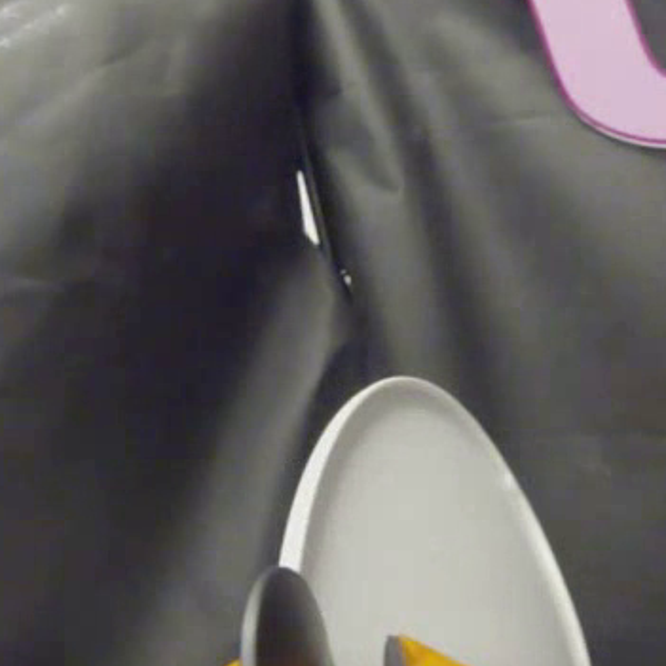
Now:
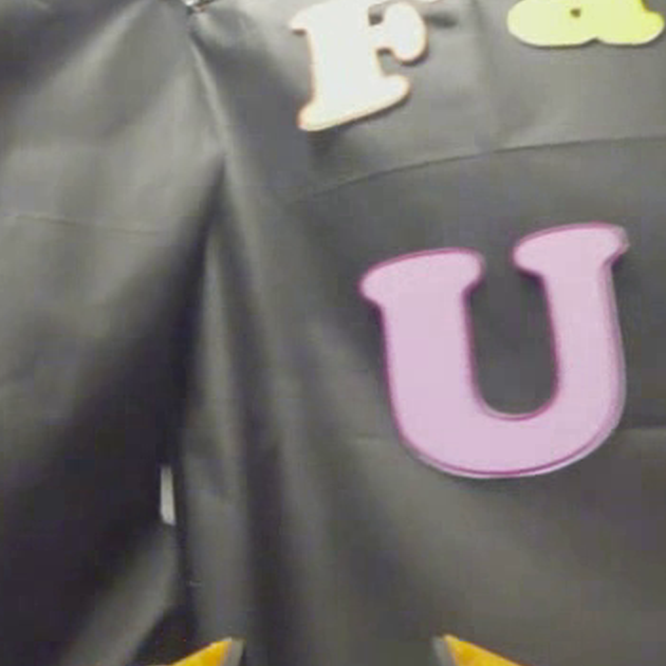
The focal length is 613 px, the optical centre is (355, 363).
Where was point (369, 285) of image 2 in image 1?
out of view
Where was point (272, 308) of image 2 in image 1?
out of view
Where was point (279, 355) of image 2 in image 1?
[418, 42]
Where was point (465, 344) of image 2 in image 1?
[629, 10]
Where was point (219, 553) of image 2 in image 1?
[391, 254]
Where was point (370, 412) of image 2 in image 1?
[530, 92]
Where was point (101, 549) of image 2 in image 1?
[248, 272]
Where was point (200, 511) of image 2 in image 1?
[358, 211]
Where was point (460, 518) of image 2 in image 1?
[659, 196]
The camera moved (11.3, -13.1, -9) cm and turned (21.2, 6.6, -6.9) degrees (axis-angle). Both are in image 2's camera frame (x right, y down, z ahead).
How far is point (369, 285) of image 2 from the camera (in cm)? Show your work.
Match in image 1: out of view, so can't triangulate
Depth ≈ 70.8 cm
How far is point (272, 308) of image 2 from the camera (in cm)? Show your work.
Match in image 1: out of view, so can't triangulate
Depth ≈ 73.5 cm
